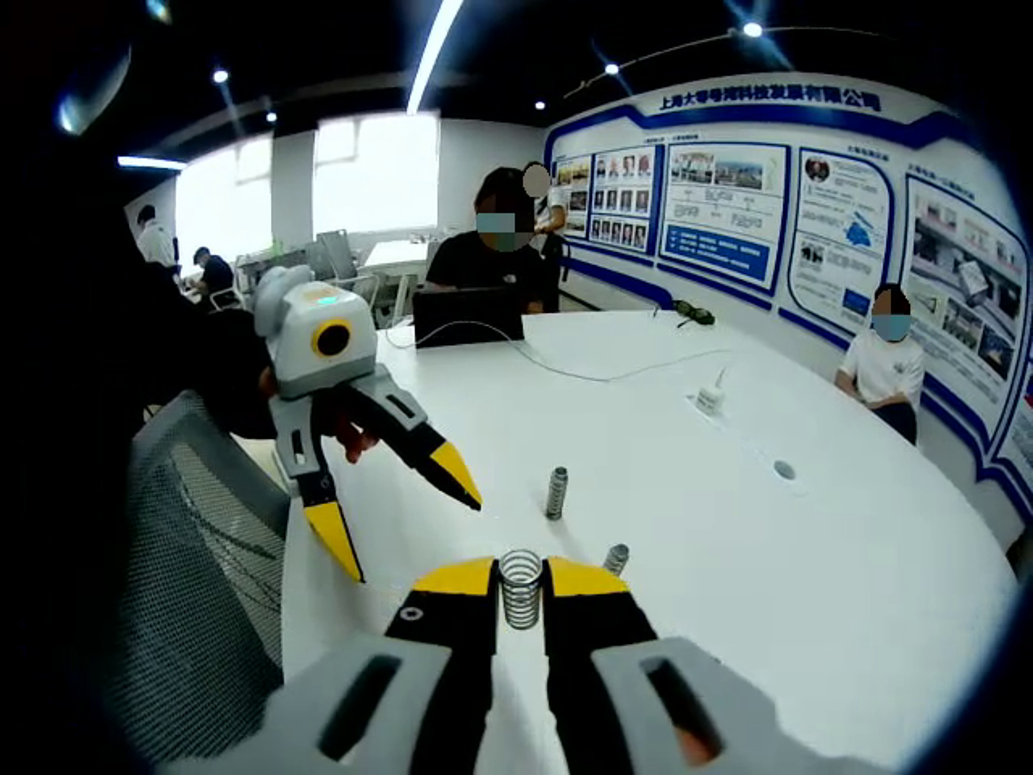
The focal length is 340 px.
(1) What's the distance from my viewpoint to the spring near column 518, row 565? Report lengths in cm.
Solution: 11.3cm or so.
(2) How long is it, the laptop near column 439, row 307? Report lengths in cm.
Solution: 21.5cm end to end.
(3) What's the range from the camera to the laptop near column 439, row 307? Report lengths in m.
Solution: About 0.621m.
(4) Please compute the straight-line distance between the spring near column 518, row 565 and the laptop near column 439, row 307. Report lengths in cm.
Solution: 58.2cm
